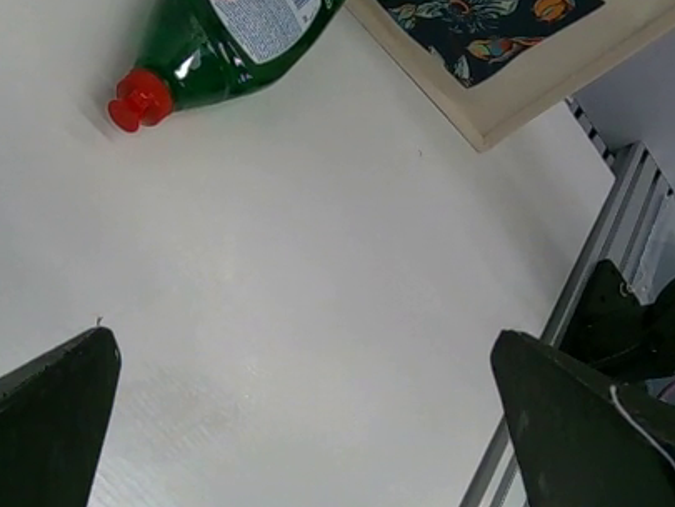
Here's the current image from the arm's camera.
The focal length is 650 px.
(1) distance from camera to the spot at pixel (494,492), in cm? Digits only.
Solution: 47.4
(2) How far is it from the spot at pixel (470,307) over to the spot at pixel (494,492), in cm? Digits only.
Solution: 13.9
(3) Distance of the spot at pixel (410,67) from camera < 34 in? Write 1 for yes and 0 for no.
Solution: 1
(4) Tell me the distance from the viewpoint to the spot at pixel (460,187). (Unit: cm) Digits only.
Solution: 54.8
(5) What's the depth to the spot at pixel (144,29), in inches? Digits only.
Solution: 15.7
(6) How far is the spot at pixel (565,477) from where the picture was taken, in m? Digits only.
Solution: 0.109
